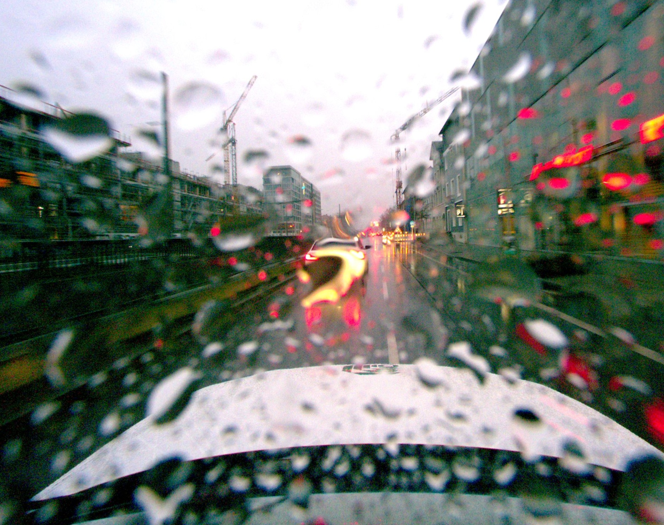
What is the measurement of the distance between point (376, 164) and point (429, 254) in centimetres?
1606

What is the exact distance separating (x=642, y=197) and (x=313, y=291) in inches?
497

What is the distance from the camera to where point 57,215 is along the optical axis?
173 ft

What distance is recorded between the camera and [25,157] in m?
49.1

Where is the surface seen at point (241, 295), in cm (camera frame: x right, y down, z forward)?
(-204, 72, 829)

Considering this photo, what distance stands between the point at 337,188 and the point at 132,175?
53.8 meters

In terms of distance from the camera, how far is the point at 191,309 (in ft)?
21.0

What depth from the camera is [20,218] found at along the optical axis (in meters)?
48.9

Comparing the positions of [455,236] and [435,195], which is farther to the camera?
[435,195]

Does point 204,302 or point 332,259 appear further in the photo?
point 332,259

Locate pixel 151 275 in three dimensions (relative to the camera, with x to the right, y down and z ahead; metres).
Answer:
(-2.73, 0.17, 5.64)

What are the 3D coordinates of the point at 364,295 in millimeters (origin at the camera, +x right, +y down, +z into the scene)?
(924, 881, 9727)

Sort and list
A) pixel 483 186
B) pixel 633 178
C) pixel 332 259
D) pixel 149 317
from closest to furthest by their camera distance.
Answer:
pixel 149 317, pixel 332 259, pixel 633 178, pixel 483 186

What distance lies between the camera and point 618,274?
995 cm

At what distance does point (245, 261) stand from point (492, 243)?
25669 mm

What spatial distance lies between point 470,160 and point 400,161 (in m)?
7.50

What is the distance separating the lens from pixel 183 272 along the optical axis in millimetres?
6497

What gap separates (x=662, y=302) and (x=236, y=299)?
8.73 metres

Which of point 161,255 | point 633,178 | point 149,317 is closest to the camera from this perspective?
point 149,317

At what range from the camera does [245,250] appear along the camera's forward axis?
9511 millimetres

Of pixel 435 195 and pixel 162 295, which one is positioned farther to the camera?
pixel 435 195

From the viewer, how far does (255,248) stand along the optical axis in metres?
10.1

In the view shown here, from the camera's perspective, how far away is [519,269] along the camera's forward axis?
1298 cm
